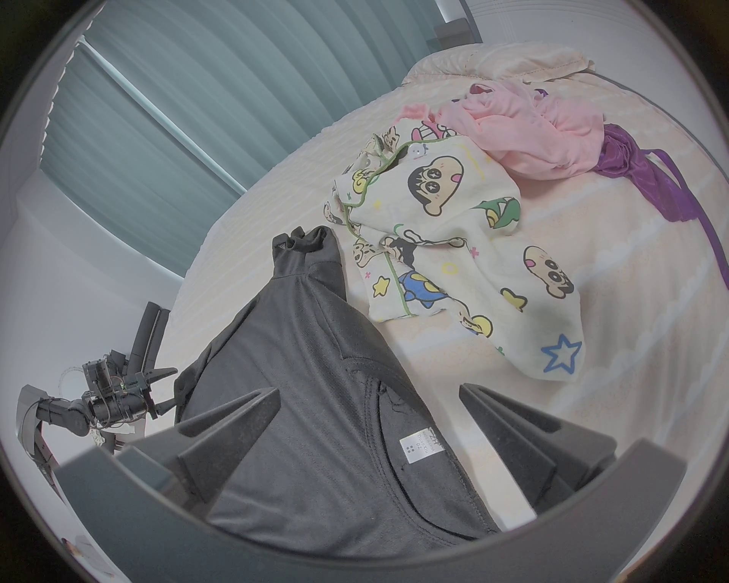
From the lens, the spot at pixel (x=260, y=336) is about 26.2 cm away.
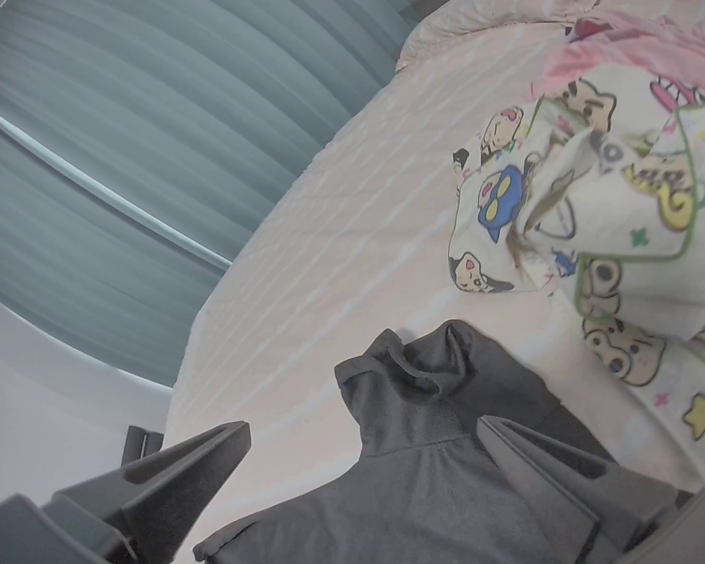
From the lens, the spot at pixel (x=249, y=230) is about 134.7 cm away.
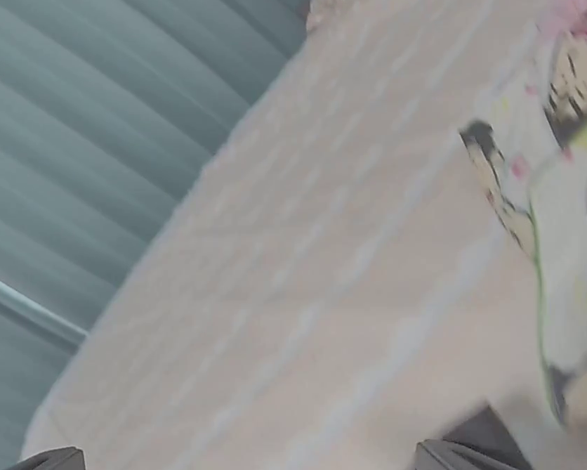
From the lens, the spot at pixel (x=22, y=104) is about 95.3 cm away.
